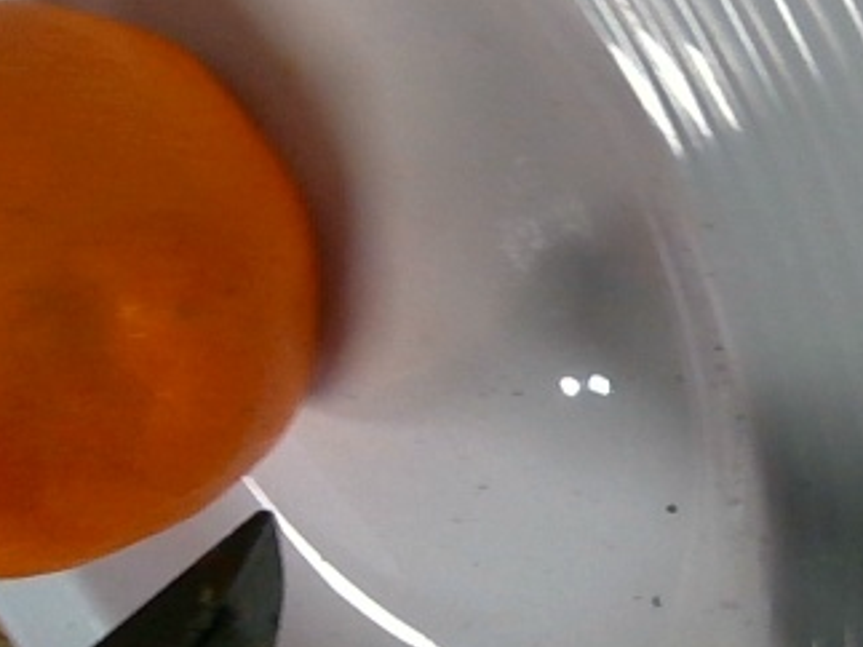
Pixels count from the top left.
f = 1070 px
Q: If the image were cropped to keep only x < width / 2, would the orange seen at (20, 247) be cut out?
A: no
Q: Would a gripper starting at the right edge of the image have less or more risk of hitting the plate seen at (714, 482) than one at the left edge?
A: more
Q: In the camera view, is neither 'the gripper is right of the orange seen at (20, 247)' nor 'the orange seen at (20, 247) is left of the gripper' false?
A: yes
